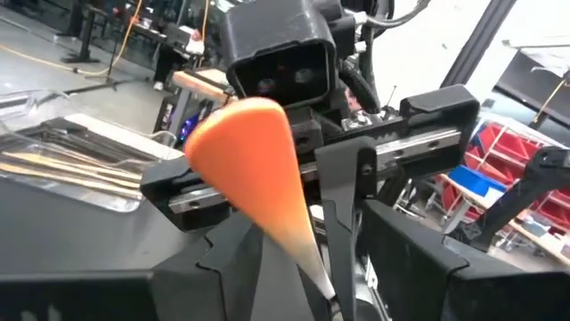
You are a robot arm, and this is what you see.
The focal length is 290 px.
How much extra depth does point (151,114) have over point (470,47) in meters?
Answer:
Around 2.8 m
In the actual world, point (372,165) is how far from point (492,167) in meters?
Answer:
Around 5.2 m
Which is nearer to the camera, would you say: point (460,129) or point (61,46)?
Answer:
Point (460,129)
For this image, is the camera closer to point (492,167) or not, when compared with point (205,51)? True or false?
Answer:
False
